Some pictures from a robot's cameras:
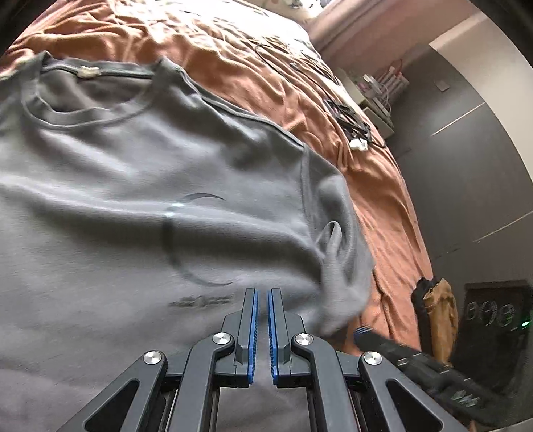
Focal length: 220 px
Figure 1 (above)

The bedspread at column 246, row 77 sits 272 millimeters from the camera.
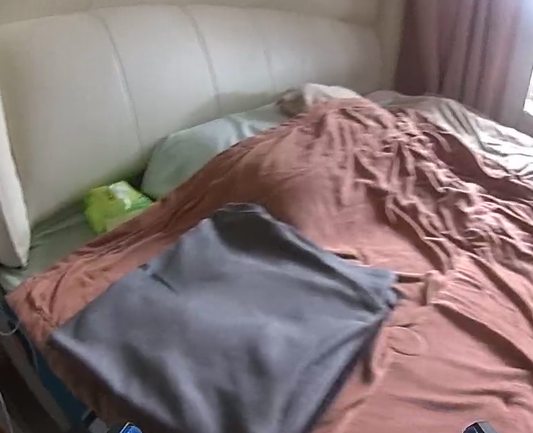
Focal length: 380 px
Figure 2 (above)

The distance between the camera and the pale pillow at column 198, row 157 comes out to 702 millimeters.
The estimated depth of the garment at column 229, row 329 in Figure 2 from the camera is 357 millimeters.
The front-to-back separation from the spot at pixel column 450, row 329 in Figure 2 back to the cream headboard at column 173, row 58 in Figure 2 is 286 millimeters.
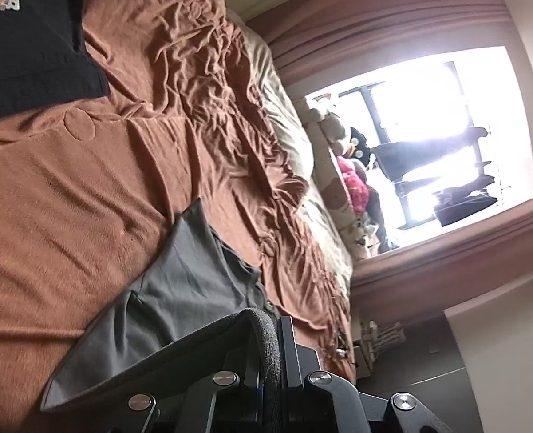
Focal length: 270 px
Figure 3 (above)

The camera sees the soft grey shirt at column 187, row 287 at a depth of 358 millimeters.
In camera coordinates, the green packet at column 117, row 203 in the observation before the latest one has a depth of 595 millimeters.
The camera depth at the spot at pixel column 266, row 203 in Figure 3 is 770 millimeters.
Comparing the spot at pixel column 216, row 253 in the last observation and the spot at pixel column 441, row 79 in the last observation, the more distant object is the spot at pixel column 441, row 79 in the last observation.
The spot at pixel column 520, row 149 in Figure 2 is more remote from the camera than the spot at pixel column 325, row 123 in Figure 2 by 278 millimeters.
